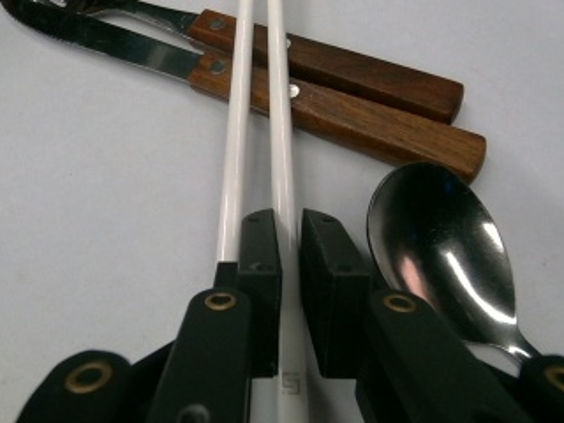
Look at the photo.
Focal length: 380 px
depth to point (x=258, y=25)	13.6 cm
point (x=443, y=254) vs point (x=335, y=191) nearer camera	point (x=443, y=254)
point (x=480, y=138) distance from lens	11.4 cm
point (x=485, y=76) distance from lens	13.6 cm
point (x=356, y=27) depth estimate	14.7 cm
